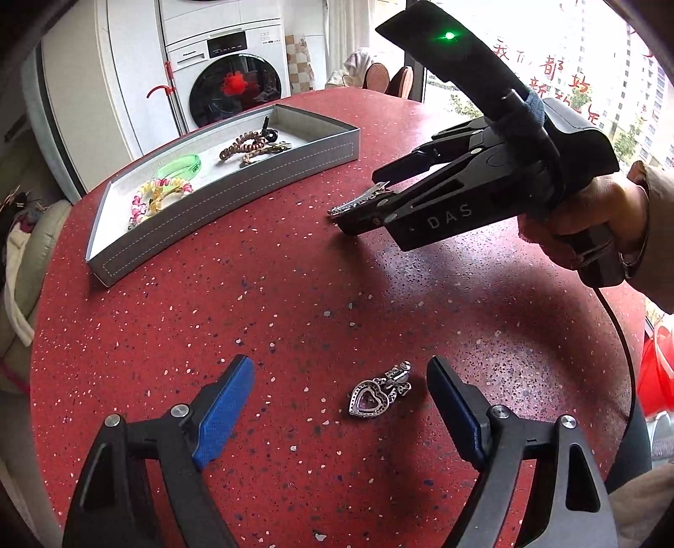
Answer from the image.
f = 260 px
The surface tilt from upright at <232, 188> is 4 degrees.
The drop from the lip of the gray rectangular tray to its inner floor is 3.1 centimetres.
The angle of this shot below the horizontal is 51 degrees.
